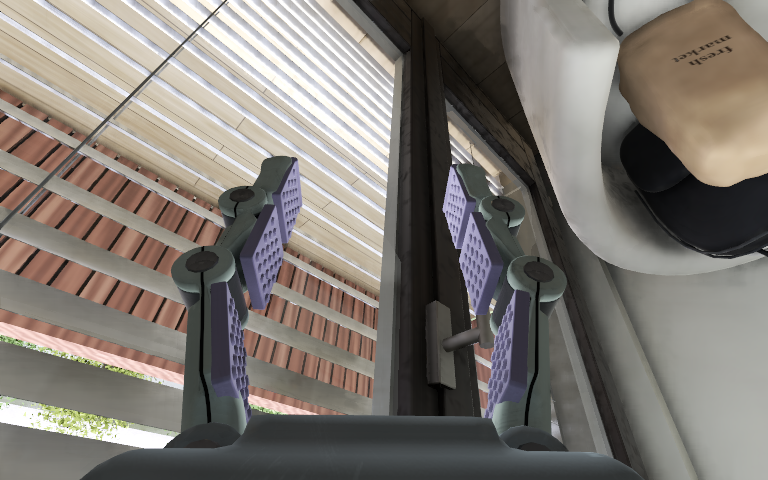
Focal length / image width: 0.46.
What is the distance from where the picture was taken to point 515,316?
0.085m

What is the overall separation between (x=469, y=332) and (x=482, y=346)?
0.066 ft

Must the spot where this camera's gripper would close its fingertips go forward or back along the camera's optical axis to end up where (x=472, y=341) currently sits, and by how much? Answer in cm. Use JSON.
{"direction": "forward", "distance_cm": 24.7}

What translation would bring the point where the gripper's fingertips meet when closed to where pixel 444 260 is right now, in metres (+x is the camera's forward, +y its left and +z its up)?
(0.374, -0.089, -0.042)

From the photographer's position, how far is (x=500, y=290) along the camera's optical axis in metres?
0.113

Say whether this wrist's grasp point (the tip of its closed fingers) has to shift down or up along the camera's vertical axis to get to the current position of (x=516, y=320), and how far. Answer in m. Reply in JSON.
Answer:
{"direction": "down", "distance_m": 0.032}

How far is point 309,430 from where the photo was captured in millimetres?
53

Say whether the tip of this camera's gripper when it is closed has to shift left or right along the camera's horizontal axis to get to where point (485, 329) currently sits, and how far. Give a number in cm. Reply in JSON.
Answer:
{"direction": "right", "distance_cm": 10.9}

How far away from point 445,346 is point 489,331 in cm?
5.5

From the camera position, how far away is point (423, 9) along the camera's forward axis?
1105 millimetres

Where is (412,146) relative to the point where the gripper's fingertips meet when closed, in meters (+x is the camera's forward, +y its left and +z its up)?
(0.506, -0.054, 0.153)

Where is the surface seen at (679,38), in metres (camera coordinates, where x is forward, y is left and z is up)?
(0.667, -0.542, 0.370)

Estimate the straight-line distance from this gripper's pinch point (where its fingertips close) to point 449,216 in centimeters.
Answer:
3.1

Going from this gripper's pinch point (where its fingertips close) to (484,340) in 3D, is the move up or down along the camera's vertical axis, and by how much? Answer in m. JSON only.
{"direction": "down", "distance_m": 0.116}

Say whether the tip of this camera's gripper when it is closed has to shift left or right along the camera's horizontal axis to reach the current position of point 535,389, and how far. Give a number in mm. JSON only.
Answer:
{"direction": "right", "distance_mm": 35}

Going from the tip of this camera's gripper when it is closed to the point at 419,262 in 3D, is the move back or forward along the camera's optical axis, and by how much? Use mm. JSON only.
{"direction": "forward", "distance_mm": 350}

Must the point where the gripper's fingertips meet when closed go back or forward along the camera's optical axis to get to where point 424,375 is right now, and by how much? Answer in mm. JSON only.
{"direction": "forward", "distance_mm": 255}

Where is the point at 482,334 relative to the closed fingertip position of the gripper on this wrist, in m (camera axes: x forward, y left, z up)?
(0.236, -0.106, -0.111)

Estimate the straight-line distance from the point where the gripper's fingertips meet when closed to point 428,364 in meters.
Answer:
0.306
